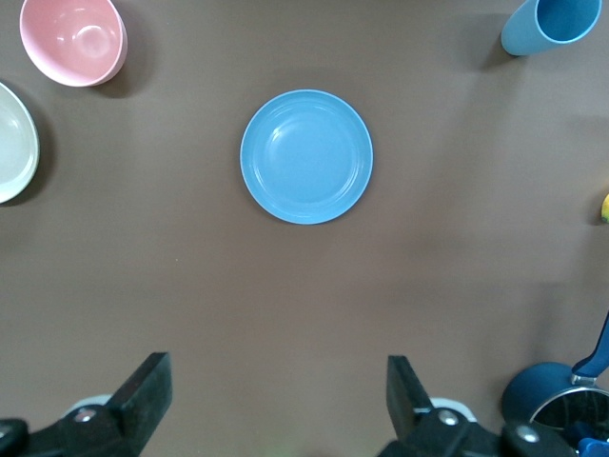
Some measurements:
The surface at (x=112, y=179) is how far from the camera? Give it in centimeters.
I'd say 58.2 cm.
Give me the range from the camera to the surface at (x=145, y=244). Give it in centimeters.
It's 60.3 cm away.
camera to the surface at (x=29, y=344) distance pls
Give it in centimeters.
The camera is 63.9 cm from the surface at (x=29, y=344).
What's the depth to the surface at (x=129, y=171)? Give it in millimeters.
580 mm or so.
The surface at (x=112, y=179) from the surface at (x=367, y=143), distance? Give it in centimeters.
About 40.5 cm apart.
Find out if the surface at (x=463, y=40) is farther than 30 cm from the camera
yes
